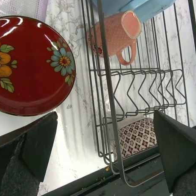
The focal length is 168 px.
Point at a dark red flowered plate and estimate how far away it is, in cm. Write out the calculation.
Position in the image: (18, 66)
Endpoints: (21, 16), (21, 115)
Span in the image = 115 - 16 = 99 px
Actual span ≈ 15.6 cm
Depth = focal length × actual span / span in the image = 168 × 15.6 / 99 = 26.5 cm
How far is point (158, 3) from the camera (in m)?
0.326
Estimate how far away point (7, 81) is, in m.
0.255
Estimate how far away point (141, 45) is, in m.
0.436
